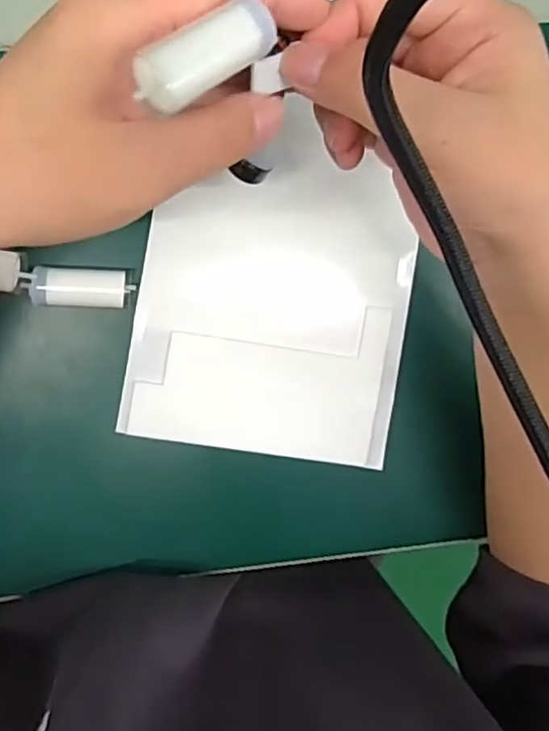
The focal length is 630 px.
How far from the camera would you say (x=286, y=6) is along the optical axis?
0.204 metres

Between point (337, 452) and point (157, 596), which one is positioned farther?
point (337, 452)

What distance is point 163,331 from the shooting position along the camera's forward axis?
13.30 inches

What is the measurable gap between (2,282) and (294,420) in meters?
0.176

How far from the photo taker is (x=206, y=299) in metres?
0.343

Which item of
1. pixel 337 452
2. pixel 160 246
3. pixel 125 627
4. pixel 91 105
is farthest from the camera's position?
pixel 337 452

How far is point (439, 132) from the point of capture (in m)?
0.206

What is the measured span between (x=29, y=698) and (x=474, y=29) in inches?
12.24

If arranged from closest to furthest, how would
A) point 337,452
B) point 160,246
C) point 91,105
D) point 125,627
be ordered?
point 91,105 → point 125,627 → point 160,246 → point 337,452

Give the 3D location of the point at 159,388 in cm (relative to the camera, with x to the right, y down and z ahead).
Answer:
(-6.3, 1.1, 34.4)

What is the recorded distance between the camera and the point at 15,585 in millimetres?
352

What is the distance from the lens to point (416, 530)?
375mm

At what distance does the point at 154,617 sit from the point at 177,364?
12.2 centimetres

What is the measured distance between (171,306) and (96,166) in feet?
0.511

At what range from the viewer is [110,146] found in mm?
185

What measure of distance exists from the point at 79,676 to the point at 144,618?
4.9 cm

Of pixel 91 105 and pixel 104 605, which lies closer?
pixel 91 105

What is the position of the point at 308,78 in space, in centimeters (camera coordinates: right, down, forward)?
(1.2, -10.6, 21.9)

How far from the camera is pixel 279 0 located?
0.202 meters

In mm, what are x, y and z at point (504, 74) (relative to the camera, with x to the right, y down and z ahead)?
(80, -102, 213)

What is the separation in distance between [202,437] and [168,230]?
0.381ft

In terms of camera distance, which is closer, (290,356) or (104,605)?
(104,605)

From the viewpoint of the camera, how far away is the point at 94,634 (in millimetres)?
290
